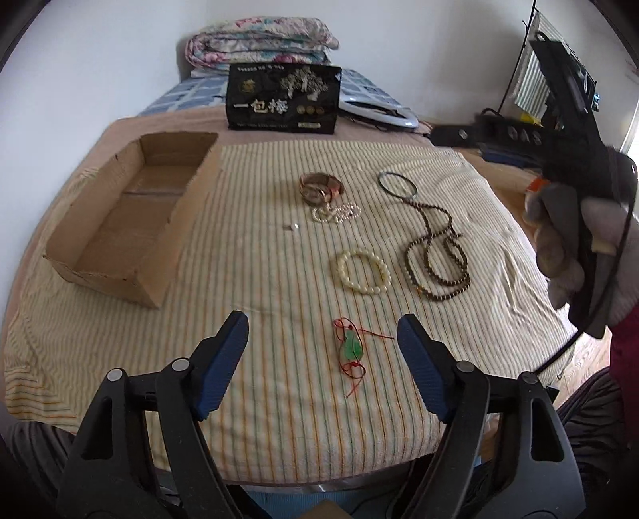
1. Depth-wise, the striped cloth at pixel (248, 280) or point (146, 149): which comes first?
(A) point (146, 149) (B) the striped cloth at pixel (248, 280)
(B) the striped cloth at pixel (248, 280)
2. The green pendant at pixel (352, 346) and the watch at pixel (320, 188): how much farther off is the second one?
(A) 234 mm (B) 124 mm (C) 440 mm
(B) 124 mm
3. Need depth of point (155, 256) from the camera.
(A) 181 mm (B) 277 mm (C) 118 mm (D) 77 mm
(A) 181 mm
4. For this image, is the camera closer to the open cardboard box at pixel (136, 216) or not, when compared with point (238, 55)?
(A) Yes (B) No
(A) Yes
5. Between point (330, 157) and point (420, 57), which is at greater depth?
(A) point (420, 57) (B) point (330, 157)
(A) point (420, 57)
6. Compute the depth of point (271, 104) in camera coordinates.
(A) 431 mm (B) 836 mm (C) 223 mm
(A) 431 mm
